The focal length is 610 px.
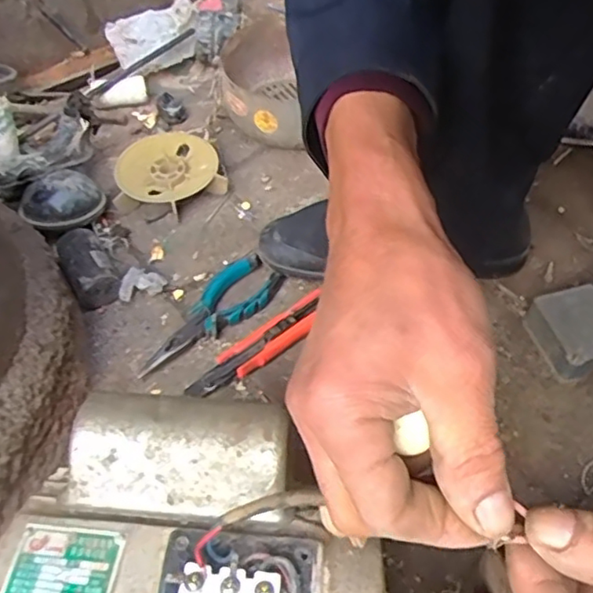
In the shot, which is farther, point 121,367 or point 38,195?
point 38,195

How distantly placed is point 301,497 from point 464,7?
0.251 m

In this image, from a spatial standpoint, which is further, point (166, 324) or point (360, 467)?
point (166, 324)

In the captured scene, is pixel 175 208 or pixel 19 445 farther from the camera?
pixel 175 208

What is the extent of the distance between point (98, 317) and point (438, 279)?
448 mm

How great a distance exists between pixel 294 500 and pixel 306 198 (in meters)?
0.468

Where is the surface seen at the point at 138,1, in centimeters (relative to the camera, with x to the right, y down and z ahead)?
(-23.2, -43.3, 88.1)

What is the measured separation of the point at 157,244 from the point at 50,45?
0.407 metres

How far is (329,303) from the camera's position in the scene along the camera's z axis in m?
0.233

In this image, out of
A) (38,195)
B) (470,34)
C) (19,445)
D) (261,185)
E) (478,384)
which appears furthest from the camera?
(261,185)

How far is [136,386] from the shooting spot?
54.9cm

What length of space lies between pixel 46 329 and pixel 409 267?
370 millimetres

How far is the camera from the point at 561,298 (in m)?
0.550

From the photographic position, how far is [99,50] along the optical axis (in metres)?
0.857

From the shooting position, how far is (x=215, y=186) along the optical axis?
0.678 meters

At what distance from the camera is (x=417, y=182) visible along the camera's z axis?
24.3 cm

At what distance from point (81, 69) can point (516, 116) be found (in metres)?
0.662

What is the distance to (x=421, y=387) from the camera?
8.46 inches

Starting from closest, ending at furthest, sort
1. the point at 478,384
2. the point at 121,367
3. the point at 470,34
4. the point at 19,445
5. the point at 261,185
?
the point at 478,384
the point at 470,34
the point at 19,445
the point at 121,367
the point at 261,185

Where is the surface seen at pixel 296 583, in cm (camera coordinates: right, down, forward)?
(0.0, 12.8, 27.8)

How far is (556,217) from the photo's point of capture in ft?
2.165

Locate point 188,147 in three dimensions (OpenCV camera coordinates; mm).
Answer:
(-126, -174, 708)

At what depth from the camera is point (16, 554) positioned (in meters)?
0.297
